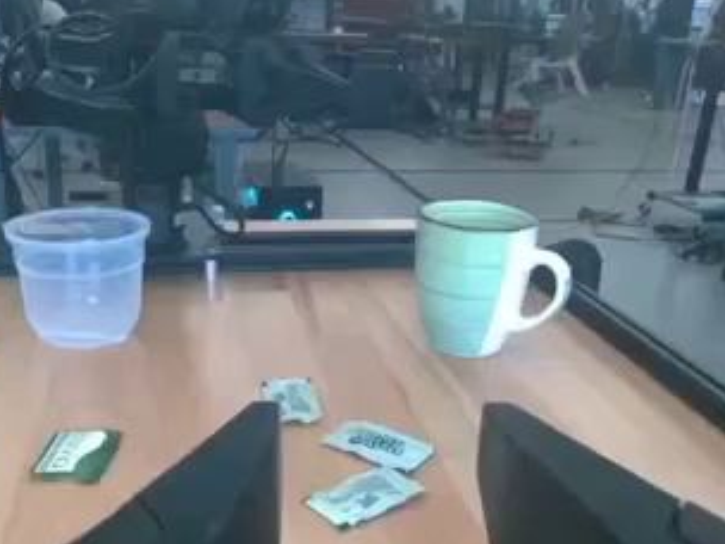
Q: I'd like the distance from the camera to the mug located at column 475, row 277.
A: Roughly 55.7 centimetres.
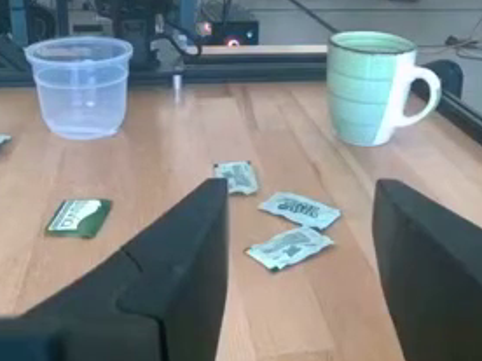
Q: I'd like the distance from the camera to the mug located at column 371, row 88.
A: Roughly 55.7 centimetres.
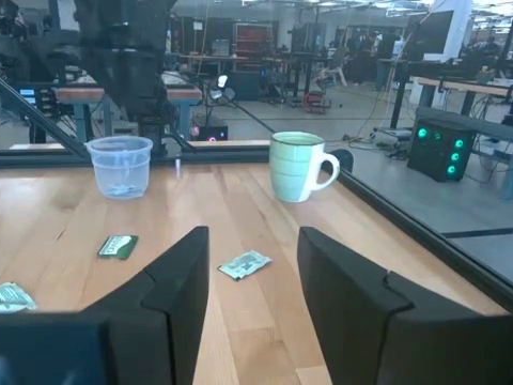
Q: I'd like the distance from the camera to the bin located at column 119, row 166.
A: Roughly 56.0 centimetres.
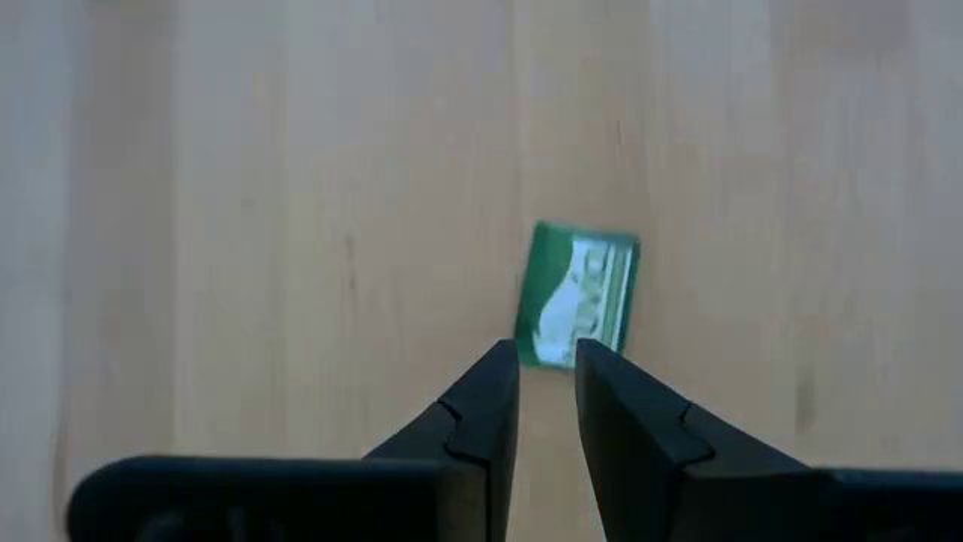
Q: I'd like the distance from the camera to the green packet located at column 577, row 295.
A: Roughly 17.6 centimetres.
